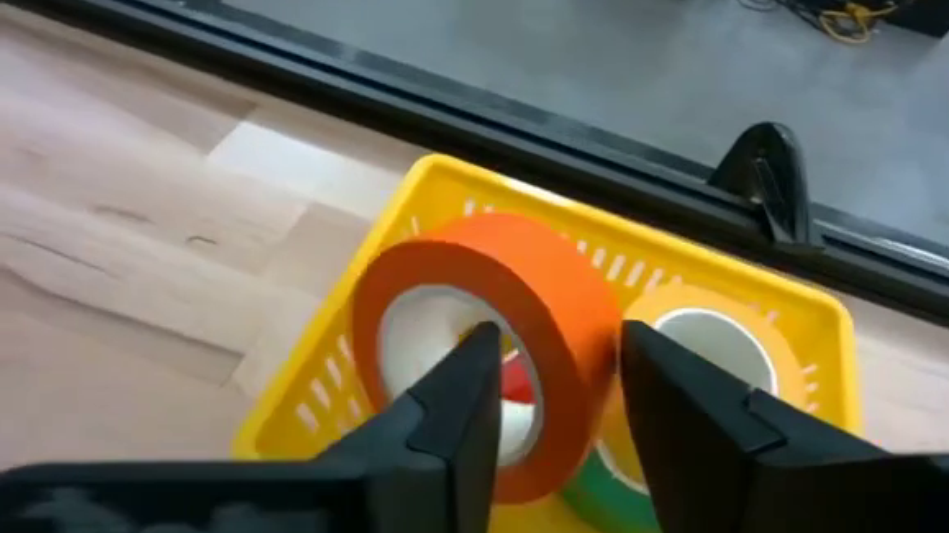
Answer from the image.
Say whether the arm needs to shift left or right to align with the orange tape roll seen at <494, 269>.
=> left
